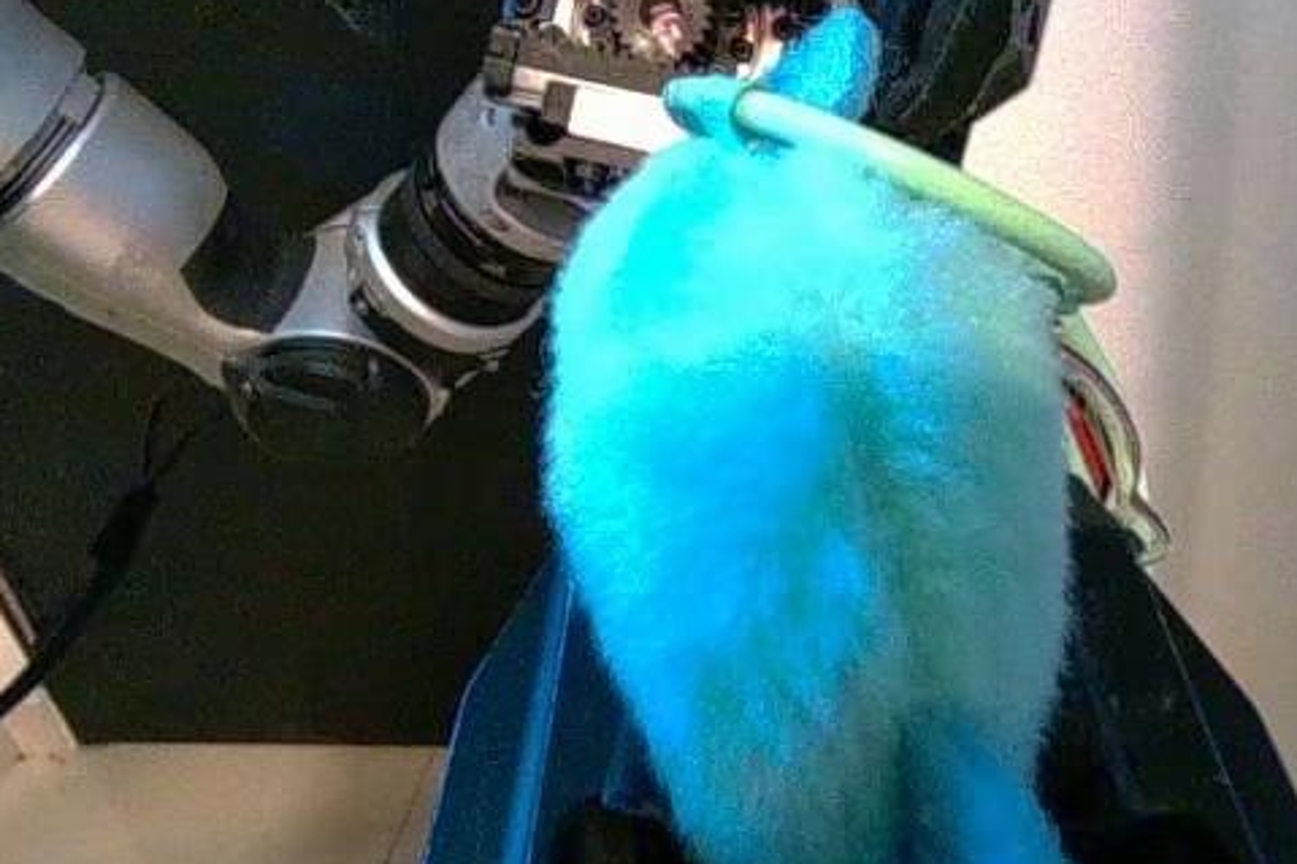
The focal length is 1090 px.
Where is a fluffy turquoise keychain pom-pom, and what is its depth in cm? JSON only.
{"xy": [797, 605], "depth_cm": 6.3}
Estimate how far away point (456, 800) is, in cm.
6.7
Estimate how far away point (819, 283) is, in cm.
6.8
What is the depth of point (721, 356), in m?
0.066
